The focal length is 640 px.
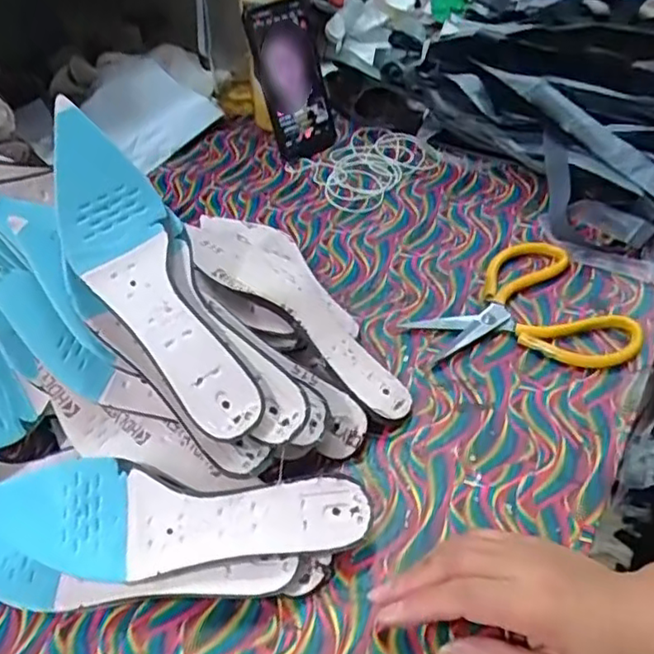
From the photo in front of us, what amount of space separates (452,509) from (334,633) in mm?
112

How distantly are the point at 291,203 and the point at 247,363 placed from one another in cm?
32.3

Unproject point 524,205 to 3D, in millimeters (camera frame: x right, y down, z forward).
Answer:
(208, -128, 675)

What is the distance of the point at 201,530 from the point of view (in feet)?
1.298

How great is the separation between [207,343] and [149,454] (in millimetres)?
85

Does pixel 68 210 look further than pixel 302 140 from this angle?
No

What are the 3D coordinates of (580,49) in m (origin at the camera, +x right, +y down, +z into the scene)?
(0.293, -0.321, 0.743)

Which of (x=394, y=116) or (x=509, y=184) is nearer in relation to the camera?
(x=509, y=184)

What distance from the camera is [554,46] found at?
2.372 feet

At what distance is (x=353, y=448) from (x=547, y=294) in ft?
0.799

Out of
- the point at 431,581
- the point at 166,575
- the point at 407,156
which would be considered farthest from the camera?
the point at 407,156

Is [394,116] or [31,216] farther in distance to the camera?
[394,116]

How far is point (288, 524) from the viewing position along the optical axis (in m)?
0.398

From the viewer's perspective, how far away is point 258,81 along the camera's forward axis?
74.5 centimetres

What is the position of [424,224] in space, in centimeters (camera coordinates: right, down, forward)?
(10.1, -10.7, 67.1)

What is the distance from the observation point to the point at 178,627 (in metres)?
0.388

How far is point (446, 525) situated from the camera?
1.405ft

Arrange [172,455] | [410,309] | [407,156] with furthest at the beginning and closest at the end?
[407,156], [410,309], [172,455]

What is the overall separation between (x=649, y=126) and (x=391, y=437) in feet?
1.446

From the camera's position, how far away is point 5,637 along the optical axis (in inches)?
15.34

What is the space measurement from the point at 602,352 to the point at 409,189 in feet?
0.926

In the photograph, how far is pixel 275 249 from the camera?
60.8cm

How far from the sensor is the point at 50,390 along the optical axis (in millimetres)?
439
